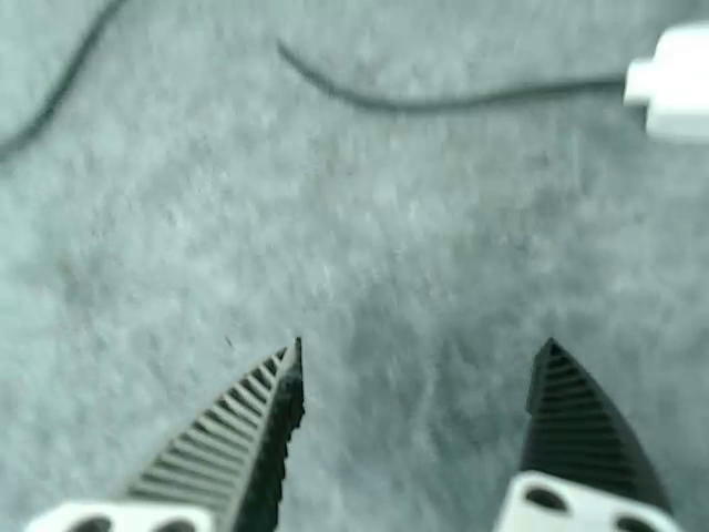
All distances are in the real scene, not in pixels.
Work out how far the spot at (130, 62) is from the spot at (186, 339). 136 mm
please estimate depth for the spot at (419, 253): 168 mm
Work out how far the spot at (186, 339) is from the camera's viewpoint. 179 mm
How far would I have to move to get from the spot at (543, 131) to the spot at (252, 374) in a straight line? 127 mm
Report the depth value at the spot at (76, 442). 177 mm
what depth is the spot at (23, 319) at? 199 mm
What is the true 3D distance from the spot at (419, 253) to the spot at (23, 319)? 158 mm
